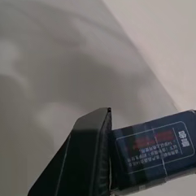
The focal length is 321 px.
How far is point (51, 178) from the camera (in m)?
0.07
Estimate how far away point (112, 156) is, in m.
0.09
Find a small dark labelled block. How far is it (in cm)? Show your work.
Position in the image: (158, 147)
Edge pixels: (148, 122), (163, 182)
Size in pixels = √((163 - 148)² + (182 - 122)²) = 62 px
Actual size ≈ 1.7 cm
Distance = focal length · actual size / size in pixels = 321 · 1.7 / 62 = 8.8 cm
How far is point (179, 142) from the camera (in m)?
0.09
